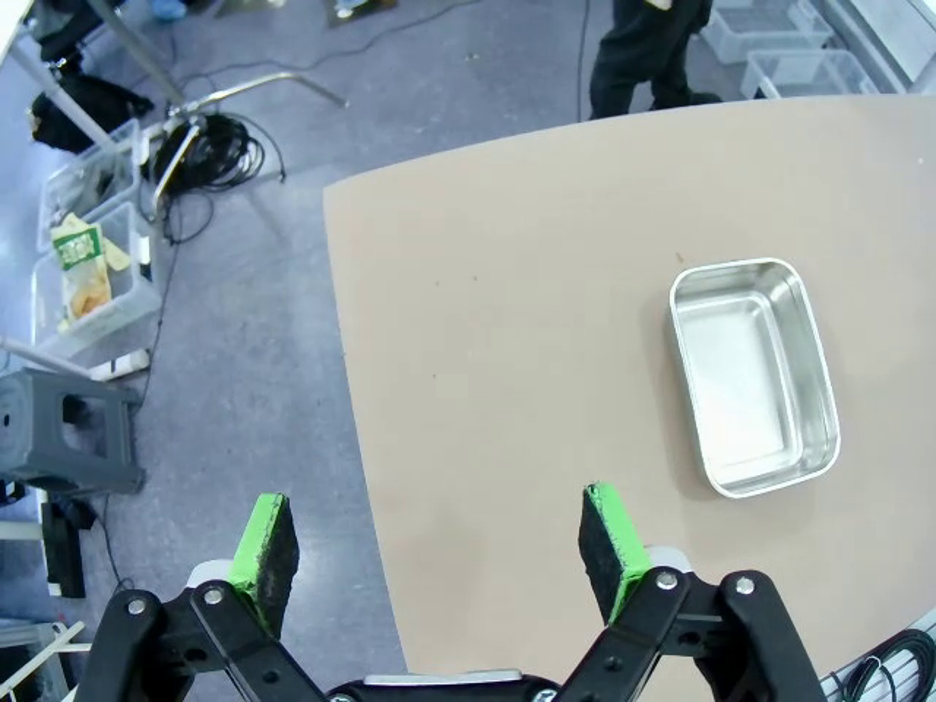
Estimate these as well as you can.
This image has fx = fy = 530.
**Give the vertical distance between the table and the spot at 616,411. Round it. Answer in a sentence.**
It's 0 cm up.

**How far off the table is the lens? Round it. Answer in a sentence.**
The camera is at 45 cm.

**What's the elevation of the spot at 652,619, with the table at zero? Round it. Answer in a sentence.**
Its height is 35 cm.

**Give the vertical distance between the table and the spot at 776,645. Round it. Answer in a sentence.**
Its height is 36 cm.

